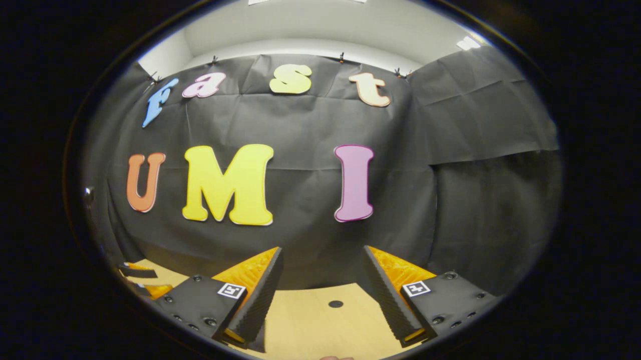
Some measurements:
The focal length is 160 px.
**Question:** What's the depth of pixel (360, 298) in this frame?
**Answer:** Depth: 48.9 centimeters.

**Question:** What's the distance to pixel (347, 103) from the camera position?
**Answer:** 69.2 centimeters from the camera.

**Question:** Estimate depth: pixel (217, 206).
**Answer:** 48.2 centimeters, roughly.

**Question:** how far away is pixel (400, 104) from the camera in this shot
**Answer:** Close to 71.0 centimeters.

